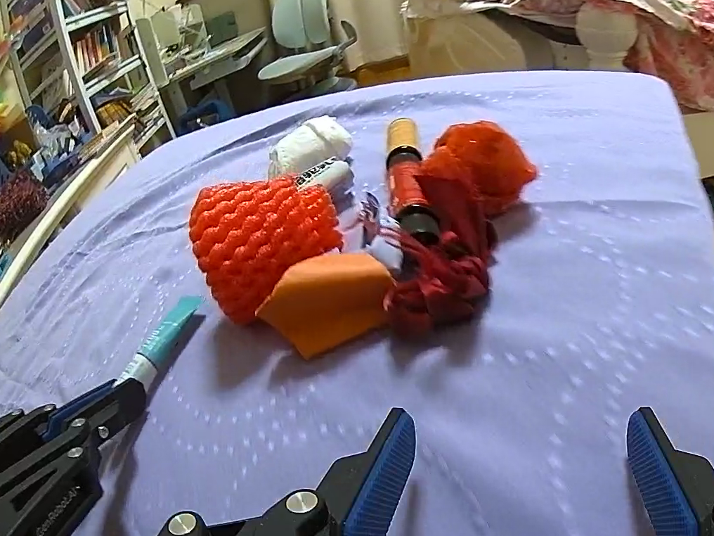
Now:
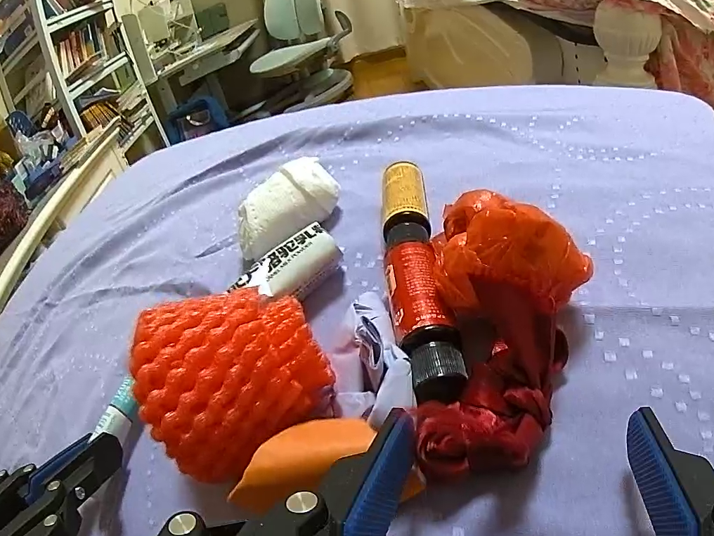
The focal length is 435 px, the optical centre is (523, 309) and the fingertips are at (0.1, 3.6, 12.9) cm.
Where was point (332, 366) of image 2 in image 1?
[342, 238]
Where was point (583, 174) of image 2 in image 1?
[546, 127]
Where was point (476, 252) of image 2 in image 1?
[452, 152]
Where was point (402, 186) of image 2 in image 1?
[401, 132]
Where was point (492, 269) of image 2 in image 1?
[463, 162]
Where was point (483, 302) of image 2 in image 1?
[456, 187]
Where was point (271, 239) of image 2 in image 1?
[297, 170]
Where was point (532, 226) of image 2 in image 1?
[491, 134]
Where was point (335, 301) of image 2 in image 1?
[346, 210]
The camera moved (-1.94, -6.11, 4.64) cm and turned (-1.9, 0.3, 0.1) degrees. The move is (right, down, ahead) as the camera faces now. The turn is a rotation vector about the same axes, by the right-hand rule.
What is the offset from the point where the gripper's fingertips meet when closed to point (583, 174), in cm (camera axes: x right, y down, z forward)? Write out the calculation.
In image 1: (546, 127)
Lens distortion: too large to triangulate
Depth by eye ~ 23.3 cm
Right of the camera ~ 3.4 cm
Down from the camera ~ -7.5 cm
Offset = (right, down, depth) - fingertips = (3.4, -7.5, 23.3) - (0.1, 3.6, 12.9) = (3.3, -11.1, 10.4) cm
Between the fingers? no
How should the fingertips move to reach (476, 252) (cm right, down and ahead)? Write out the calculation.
In image 1: (452, 152)
Lens distortion: too large to triangulate
Depth by eye ~ 14.3 cm
Right of the camera = (x - centre x) * depth / focal length = (476 - 523) * 14.3 / 435 = -1.5 cm
Down from the camera = (y - centre y) * depth / focal length = (252 - 309) * 14.3 / 435 = -1.9 cm
Offset = (right, down, depth) - fingertips = (-1.5, -1.9, 14.3) - (0.1, 3.6, 12.9) = (-1.6, -5.5, 1.4) cm
Between the fingers? no
